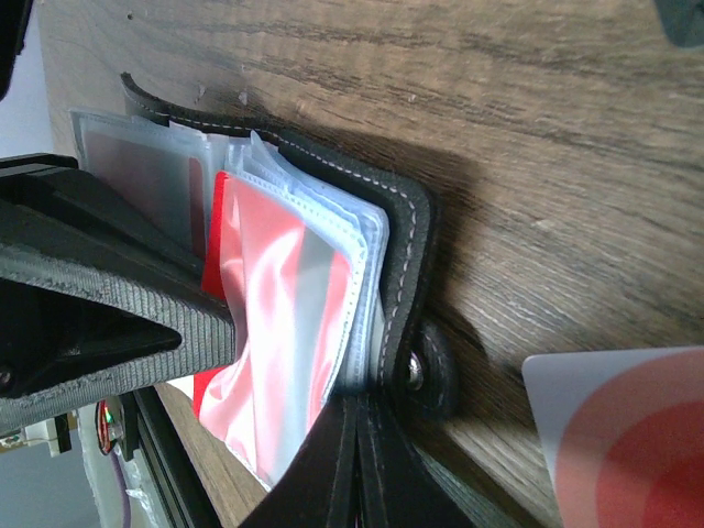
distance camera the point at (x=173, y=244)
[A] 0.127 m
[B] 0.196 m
[A] 0.127 m
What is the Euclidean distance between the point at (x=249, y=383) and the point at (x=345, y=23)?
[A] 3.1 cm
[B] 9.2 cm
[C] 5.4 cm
[B] 9.2 cm
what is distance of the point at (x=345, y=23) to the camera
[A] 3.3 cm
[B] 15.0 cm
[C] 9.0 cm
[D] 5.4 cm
[C] 9.0 cm
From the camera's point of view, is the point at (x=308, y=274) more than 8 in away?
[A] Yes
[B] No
[B] No
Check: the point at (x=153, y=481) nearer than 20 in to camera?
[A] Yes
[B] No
[A] Yes
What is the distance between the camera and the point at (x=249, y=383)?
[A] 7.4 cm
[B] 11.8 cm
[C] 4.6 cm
[B] 11.8 cm
